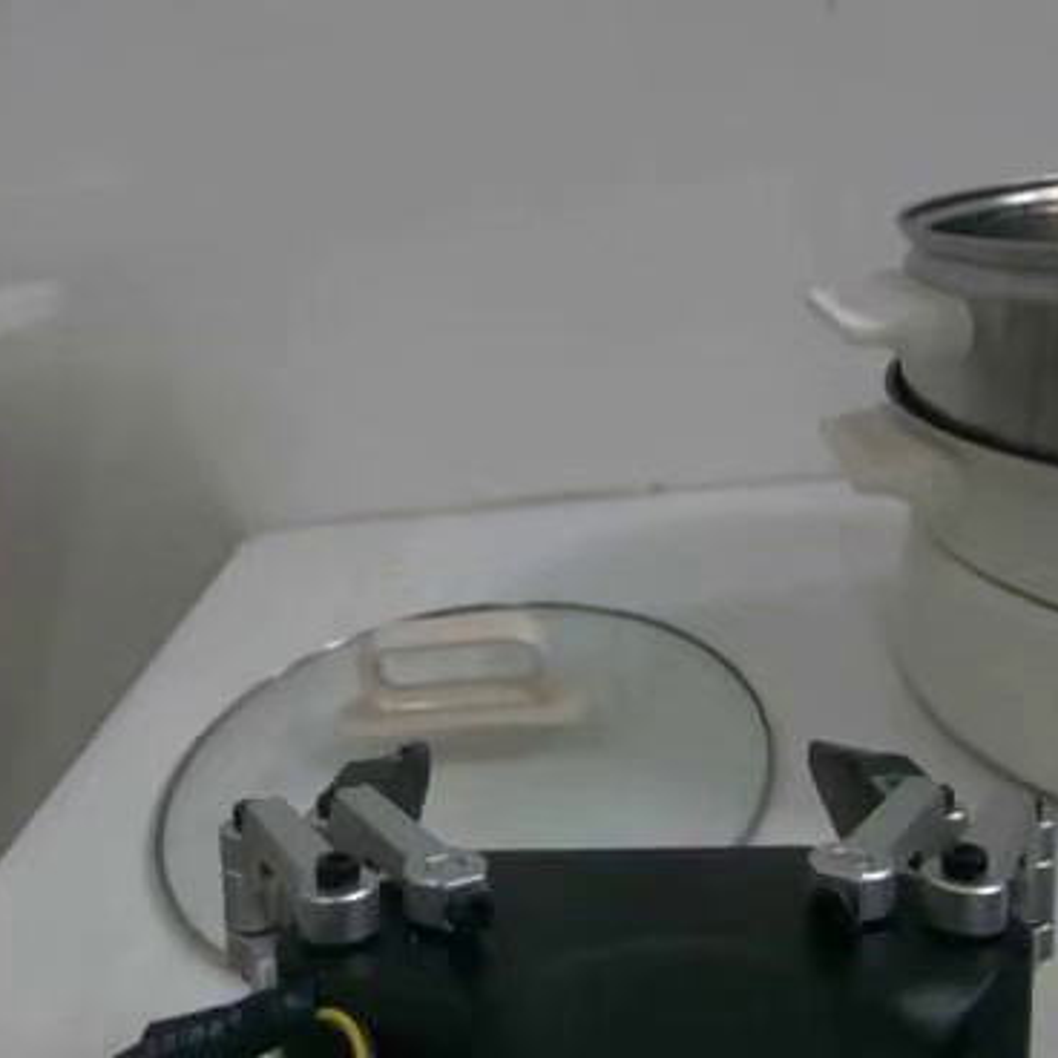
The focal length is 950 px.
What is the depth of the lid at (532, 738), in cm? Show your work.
Physical size ≈ 28.8 cm
Endpoints: (158, 813), (753, 694)
Apparent size = √((753 - 158)² + (813 - 694)²) = 607 px
Depth = focal length × physical size / apparent size = 950 × 28.8 / 607 = 45.1 cm
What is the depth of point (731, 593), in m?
0.574
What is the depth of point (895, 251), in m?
0.662
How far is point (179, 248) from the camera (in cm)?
65.2
